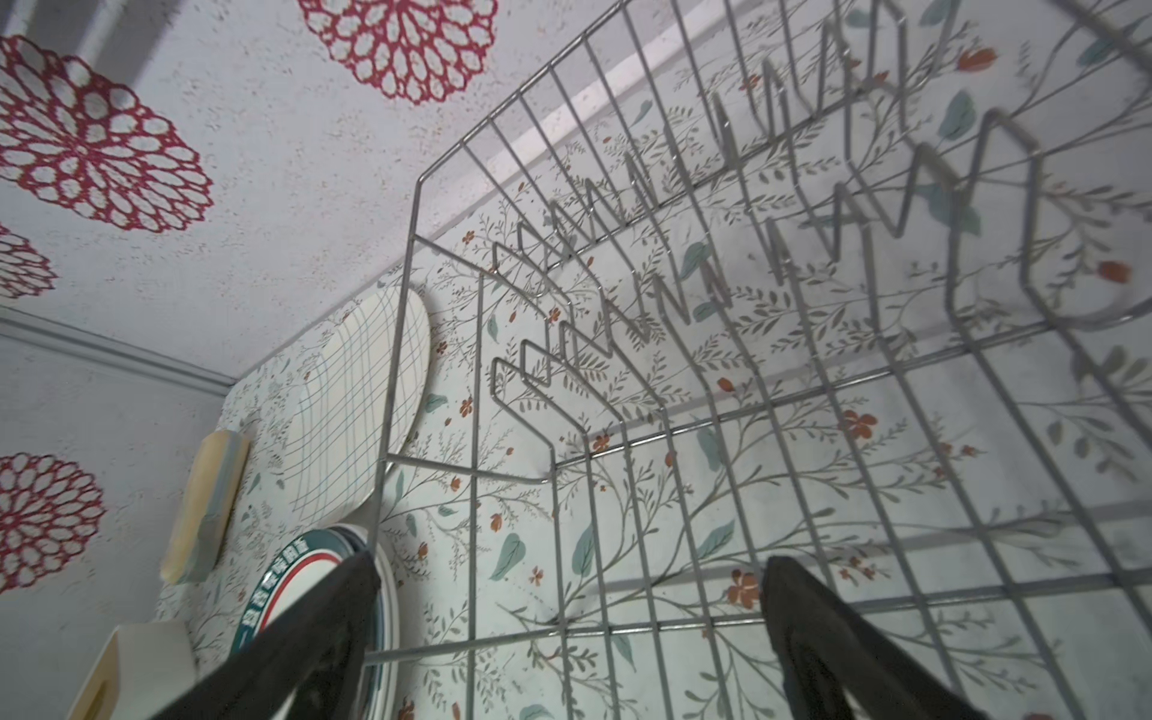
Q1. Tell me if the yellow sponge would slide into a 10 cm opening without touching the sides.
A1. yes

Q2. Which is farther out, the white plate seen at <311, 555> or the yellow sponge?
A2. The yellow sponge is more distant.

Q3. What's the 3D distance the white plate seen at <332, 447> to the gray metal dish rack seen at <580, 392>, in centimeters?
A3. Roughly 32.4 cm.

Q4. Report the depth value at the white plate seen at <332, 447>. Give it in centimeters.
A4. I'd estimate 45.6 cm.

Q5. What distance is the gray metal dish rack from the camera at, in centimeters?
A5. It's about 30.8 cm away.

